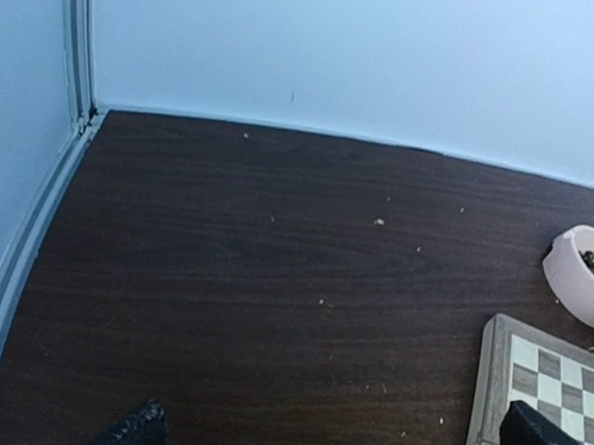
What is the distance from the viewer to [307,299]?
362 millimetres

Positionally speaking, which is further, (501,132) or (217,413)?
(501,132)

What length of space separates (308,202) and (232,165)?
10.5 cm

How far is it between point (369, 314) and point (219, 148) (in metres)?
0.28

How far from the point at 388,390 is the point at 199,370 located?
0.15 m

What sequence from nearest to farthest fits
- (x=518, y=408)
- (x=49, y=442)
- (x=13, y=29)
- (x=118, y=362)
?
1. (x=518, y=408)
2. (x=49, y=442)
3. (x=118, y=362)
4. (x=13, y=29)

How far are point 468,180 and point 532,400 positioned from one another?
36.7cm

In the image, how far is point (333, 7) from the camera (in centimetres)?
47.6

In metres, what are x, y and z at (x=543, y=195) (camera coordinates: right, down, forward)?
(0.425, -0.047, 0.601)

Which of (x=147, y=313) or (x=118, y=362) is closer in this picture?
(x=118, y=362)

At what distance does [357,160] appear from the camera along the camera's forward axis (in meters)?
0.54

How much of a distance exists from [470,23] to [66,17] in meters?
0.56

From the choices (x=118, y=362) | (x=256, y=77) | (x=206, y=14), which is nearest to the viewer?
(x=118, y=362)

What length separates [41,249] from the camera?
1.097 ft

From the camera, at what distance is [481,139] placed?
2.073 ft

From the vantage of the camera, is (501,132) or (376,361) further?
(501,132)

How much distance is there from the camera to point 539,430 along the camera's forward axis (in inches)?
2.75

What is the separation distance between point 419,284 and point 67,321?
0.34m

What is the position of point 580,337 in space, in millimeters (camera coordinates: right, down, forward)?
(340, 141, 386)

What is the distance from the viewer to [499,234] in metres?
0.49

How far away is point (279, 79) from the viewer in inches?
21.40

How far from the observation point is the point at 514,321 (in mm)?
356

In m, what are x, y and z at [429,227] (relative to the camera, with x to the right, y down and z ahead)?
(0.161, 0.007, 0.471)
